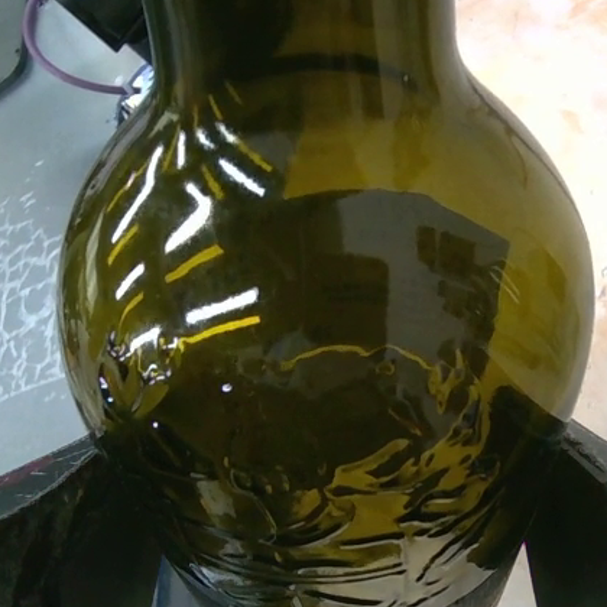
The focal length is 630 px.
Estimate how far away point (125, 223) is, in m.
0.076
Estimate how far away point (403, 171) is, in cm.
7.1
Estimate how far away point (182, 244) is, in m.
0.072
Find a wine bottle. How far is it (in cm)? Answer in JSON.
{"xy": [325, 262], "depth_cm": 7.0}
